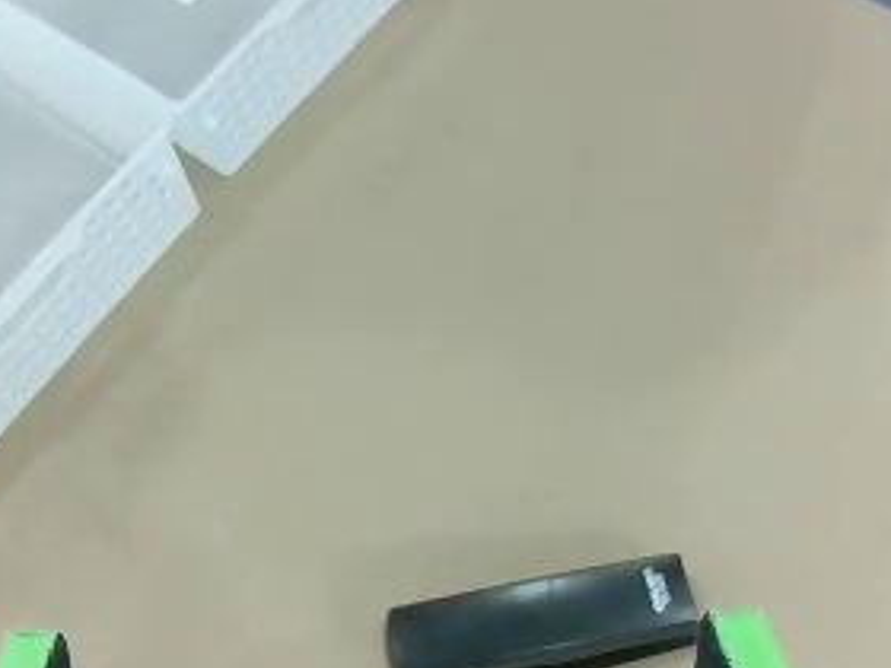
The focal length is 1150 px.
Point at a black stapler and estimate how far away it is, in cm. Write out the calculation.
Location: (545, 634)
Opposite edges: (390, 665), (691, 598)
Apparent span = sqrt((691 - 390)^2 + (665 - 598)^2) = 308 px
Actual span ≈ 11.3 cm
Distance from the camera = focal length * actual span / apparent span = 1150 * 11.3 / 308 = 42.2 cm
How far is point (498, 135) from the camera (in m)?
0.553
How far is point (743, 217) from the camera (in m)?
0.501
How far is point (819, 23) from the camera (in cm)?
53.8
